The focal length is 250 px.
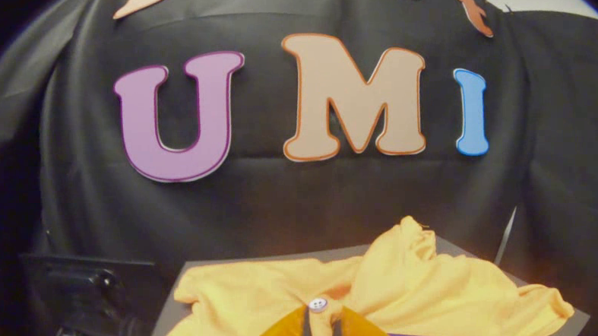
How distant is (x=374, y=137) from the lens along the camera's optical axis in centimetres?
51.1

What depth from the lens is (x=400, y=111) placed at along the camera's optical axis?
1.682 feet

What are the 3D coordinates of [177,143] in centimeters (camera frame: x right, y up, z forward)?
(-24.9, 6.6, 47.0)

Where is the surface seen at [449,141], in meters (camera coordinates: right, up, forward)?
(0.386, 0.096, 0.565)

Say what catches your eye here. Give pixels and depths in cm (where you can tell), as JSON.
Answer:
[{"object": "small white button", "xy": [317, 304]}, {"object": "thin grey rod", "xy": [506, 235], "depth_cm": 73.1}, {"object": "orange shirt", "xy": [441, 287]}]

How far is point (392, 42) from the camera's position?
501mm

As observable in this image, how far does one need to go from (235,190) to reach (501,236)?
991 millimetres

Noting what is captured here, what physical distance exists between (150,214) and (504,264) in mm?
1304

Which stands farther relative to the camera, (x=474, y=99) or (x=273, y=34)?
(x=474, y=99)

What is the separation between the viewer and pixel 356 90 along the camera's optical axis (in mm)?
482

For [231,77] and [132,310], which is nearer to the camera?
[132,310]

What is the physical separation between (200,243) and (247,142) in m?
0.270

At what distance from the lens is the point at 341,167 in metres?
0.510

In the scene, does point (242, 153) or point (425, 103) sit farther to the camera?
point (425, 103)

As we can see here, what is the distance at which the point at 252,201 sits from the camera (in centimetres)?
50.1

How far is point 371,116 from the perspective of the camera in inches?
19.61

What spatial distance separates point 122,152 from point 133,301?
365 millimetres

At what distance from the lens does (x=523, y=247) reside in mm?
657
